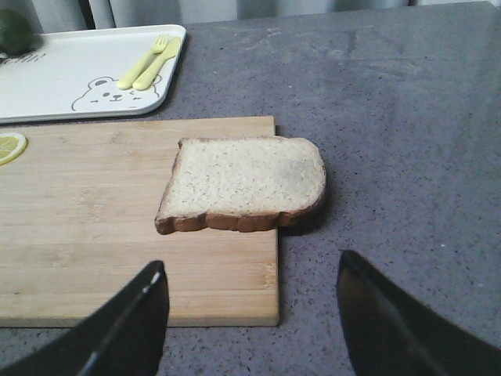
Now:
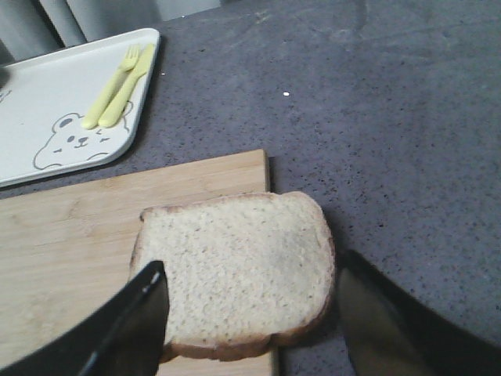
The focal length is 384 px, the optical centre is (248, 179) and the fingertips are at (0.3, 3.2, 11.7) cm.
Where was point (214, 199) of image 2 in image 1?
[238, 137]
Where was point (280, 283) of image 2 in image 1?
[287, 187]
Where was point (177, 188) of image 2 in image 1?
[203, 133]
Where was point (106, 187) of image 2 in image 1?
[143, 127]
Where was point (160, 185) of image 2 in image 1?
[190, 129]
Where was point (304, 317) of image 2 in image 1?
[302, 205]
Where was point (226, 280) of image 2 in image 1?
[247, 182]
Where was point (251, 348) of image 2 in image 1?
[265, 219]
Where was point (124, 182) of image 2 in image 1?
[159, 125]
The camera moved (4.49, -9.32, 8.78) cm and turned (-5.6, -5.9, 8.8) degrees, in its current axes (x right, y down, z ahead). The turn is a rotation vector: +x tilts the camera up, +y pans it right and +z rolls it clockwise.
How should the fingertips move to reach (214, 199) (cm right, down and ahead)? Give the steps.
Match in image 1: (238, 137)
Lens distortion: small
With the camera's turn undone = (238, 137) rotated by (5.6, 5.9, -8.8) degrees = (268, 98)
Disparity in y = 98 - 199 = -101 px
Pixels from centre = 98 - 179 = -81 px
Depth = (focal length * move down - pixels from centre * move ahead) / disparity = (384 * (-9.32) - (-81) * 8.78) / (-101) = (-3578.88 - (-711.18)) / (-101) = -2867.7 / (-101) = 28.4 cm
Right of the camera = (x - centre x) * depth / focal length = (214 - 248) * 28.4 / 384 = -2.5 cm
Down from the camera = (y - centre y) * depth / focal length = (199 - 179) * 28.4 / 384 = 1.5 cm
Offset = (right, down, depth) - fingertips = (-2.5, 1.5, 28.4) - (0.3, 3.2, 11.7) = (-2.8, -1.7, 16.7) cm
Would the fingertips close on that exact spot? no
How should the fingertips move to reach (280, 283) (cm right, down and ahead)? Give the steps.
Match in image 1: (287, 187)
Lens distortion: small
With the camera's turn undone = (287, 187) rotated by (5.6, 5.9, -8.8) degrees = (325, 140)
Disparity in y = 140 - 283 = -143 px
Pixels from centre = 140 - 179 = -39 px
Depth = (focal length * move down - pixels from centre * move ahead) / disparity = (384 * (-9.32) - (-39) * 8.78) / (-143) = (-3578.88 - (-342.42)) / (-143) = -3236.46 / (-143) = 22.6 cm
Right of the camera = (x - centre x) * depth / focal length = (280 - 248) * 22.6 / 384 = 1.9 cm
Down from the camera = (y - centre y) * depth / focal length = (283 - 179) * 22.6 / 384 = 6.1 cm
Offset = (right, down, depth) - fingertips = (1.9, 6.1, 22.6) - (0.3, 3.2, 11.7) = (1.6, 2.9, 10.9) cm
Would the fingertips close on that exact spot? no
